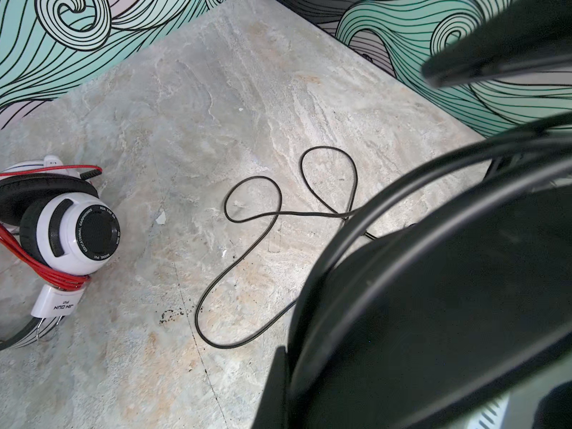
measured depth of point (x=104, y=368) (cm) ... 30.5
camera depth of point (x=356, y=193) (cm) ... 43.4
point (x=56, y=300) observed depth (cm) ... 28.2
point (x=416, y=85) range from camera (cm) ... 61.2
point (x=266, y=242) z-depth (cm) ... 38.5
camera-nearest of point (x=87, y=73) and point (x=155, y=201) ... point (x=155, y=201)
